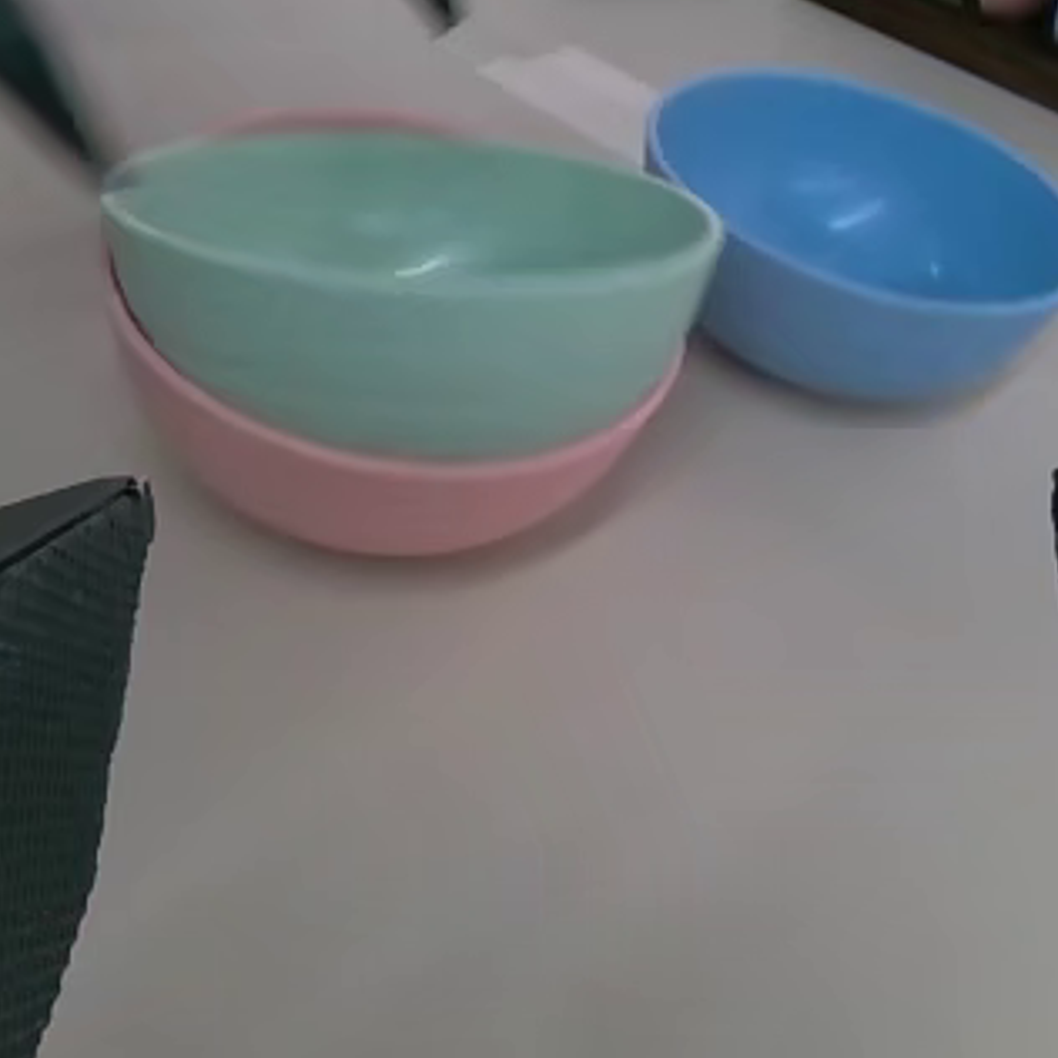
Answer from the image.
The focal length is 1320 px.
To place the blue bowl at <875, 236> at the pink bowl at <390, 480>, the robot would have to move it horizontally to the left in the image.
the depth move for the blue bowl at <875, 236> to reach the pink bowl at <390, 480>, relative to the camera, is closer
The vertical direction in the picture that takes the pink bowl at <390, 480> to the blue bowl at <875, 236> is up.
